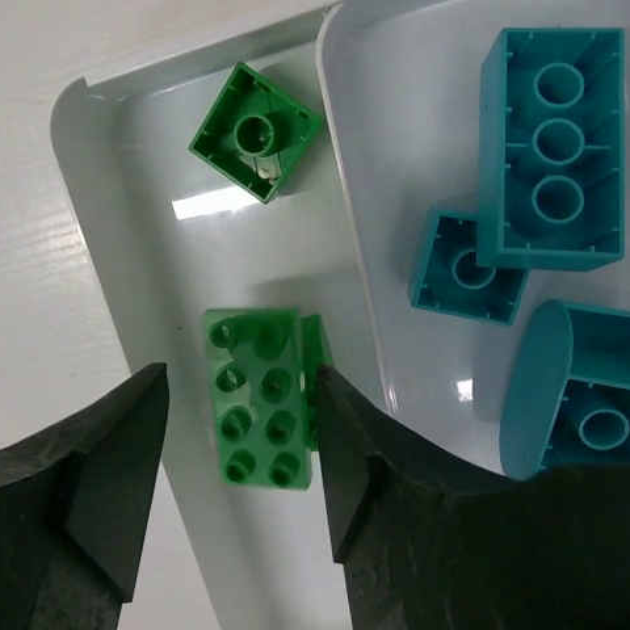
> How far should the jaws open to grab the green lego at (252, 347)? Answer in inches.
~1.2 inches
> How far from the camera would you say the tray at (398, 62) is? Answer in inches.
~6.5 inches
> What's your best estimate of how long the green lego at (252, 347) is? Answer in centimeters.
~5.8 centimeters
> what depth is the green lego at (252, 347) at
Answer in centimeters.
~16.1 centimeters
